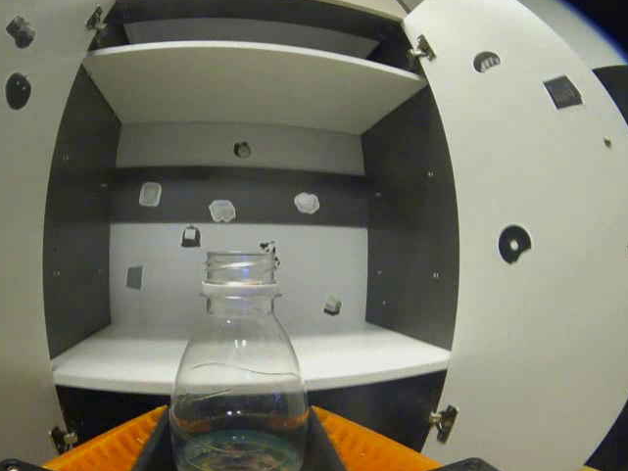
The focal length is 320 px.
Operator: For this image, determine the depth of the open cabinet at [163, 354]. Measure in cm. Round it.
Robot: 32
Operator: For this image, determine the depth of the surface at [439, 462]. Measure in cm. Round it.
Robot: 29
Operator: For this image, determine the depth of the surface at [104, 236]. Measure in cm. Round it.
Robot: 44
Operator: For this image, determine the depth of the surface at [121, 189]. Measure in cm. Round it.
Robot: 48
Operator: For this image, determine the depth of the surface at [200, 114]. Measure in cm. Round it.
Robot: 52
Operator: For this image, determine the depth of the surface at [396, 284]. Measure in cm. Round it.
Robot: 52
